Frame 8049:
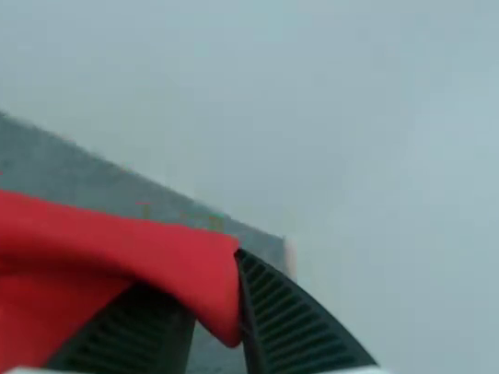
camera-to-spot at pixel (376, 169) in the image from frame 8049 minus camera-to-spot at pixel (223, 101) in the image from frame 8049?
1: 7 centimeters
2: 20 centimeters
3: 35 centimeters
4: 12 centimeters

4

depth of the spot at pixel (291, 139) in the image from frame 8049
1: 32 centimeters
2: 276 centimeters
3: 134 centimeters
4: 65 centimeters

4

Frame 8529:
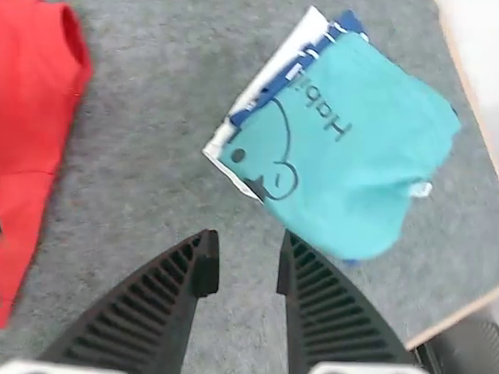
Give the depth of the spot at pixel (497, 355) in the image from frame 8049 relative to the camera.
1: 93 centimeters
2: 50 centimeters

2

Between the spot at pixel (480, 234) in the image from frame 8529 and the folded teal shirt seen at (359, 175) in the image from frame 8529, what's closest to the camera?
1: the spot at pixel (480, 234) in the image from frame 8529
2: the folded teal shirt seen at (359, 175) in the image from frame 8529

2

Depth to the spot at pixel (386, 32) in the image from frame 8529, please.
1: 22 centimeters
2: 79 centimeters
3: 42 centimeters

3

